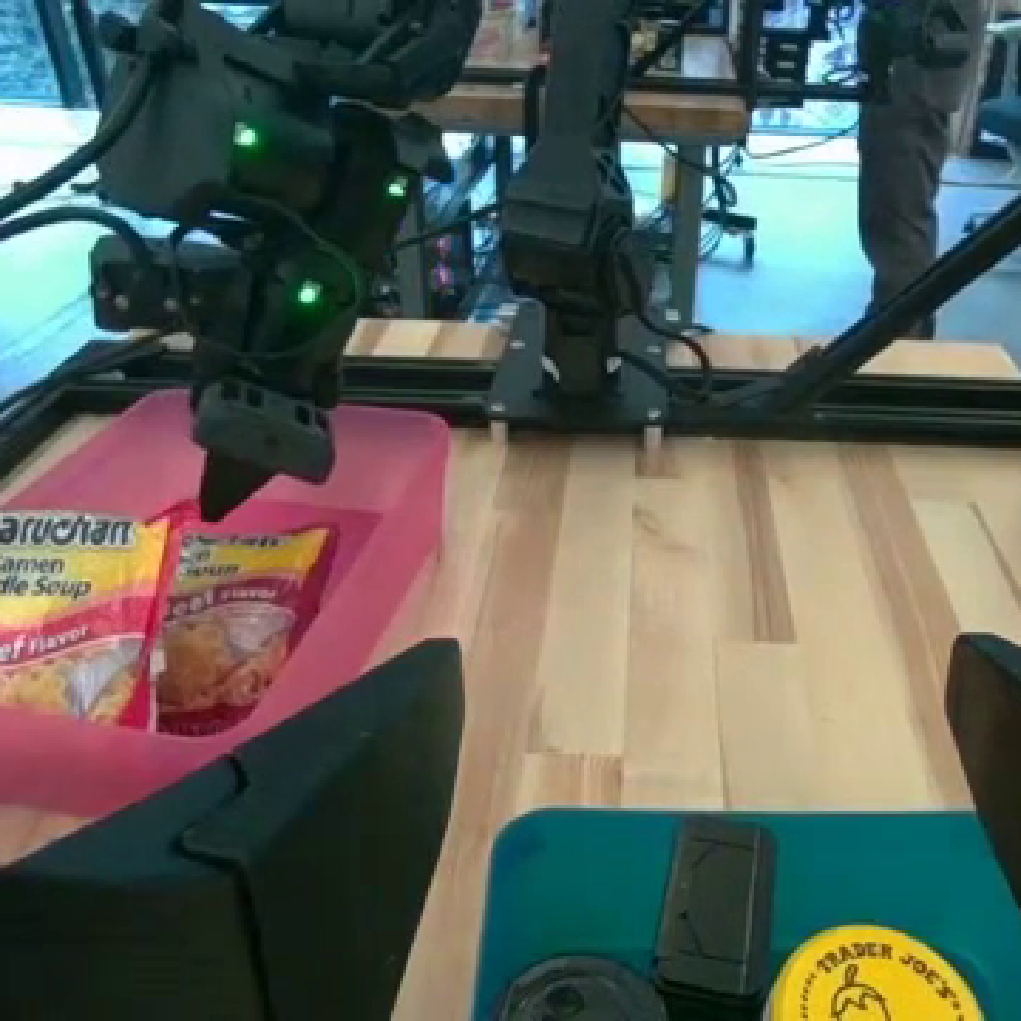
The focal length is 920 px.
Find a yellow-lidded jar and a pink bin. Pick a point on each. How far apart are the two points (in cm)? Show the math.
Yellow-lidded jar: pixel (863, 977), depth ≈ 21.3 cm
Pink bin: pixel (55, 764), depth ≈ 33.9 cm
Difference in the image plane ≈ 27.0 cm
Depth difference = 33.9 - 21.3 = 12.6 cm
Total distance = sqrt(difference in the image plane^2 + depth difference^2) = sqrt(27.0^2 + 12.6^2) = 29.8 cm
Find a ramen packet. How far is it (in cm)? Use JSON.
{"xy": [38, 582], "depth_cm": 36.5}
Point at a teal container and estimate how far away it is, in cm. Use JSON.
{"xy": [900, 874], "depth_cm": 31.4}
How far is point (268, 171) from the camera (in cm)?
36.3
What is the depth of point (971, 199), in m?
3.568
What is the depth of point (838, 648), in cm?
47.4
